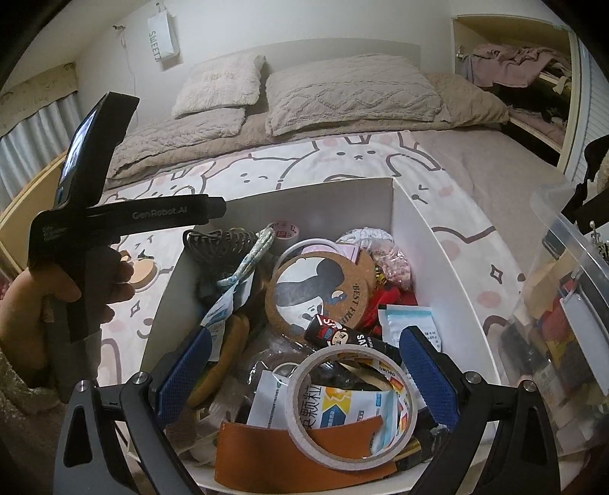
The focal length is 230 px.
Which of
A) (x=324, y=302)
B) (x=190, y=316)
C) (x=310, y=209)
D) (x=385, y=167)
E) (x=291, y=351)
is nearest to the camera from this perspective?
(x=291, y=351)

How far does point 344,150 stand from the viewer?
0.608 m

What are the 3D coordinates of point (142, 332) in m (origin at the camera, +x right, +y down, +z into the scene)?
(-0.263, 0.111, 0.296)

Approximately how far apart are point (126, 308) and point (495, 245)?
662 millimetres

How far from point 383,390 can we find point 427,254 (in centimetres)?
13.6

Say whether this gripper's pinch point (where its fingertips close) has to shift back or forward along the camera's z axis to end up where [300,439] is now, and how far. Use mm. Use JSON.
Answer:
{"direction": "back", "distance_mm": 27}

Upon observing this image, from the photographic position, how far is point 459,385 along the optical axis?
61 millimetres

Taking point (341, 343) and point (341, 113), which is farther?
point (341, 113)

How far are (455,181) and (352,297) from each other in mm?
424

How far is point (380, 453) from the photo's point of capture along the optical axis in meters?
0.099

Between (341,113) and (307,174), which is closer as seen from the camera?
(307,174)

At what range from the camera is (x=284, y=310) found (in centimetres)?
21.3

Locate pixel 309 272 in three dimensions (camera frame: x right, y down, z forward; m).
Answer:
(0.003, 0.009, 0.229)

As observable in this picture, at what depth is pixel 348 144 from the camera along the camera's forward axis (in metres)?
0.634

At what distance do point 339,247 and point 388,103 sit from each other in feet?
2.374

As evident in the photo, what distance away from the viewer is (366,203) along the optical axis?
303mm

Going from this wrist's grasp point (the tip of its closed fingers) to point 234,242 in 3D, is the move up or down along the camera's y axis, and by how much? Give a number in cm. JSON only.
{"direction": "up", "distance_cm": 5.8}

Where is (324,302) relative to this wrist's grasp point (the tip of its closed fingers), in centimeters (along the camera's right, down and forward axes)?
(1.4, 0.0, 7.9)

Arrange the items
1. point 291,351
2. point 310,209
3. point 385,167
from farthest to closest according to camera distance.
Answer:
point 385,167 → point 310,209 → point 291,351

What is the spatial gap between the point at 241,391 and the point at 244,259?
13.4cm

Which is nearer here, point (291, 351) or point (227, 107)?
point (291, 351)

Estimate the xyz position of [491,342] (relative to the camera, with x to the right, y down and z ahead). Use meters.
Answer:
(0.233, 0.101, 0.216)

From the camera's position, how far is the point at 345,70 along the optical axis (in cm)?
69.0

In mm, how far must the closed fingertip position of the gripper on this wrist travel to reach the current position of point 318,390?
46

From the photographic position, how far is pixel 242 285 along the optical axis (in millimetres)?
223

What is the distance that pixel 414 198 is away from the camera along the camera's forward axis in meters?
0.421

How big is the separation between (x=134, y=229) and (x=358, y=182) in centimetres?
25.3
